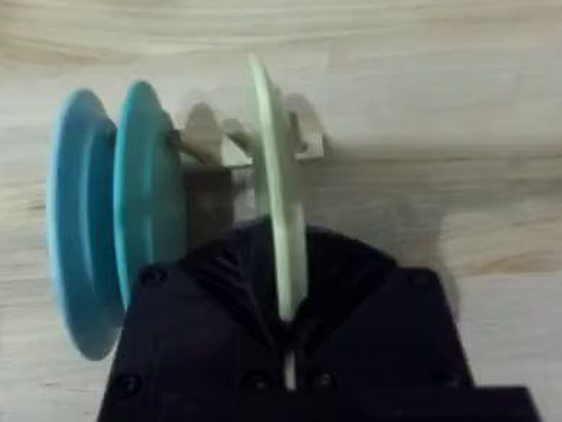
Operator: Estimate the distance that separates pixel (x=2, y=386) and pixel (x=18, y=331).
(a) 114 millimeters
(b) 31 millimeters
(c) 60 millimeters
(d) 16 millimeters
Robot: b
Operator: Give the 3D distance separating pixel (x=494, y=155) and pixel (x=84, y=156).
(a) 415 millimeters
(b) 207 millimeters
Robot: b
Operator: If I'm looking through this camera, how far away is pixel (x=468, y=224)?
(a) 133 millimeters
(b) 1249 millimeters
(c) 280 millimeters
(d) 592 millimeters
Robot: c
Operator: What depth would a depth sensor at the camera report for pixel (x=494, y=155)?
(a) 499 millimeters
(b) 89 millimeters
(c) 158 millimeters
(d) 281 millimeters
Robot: d
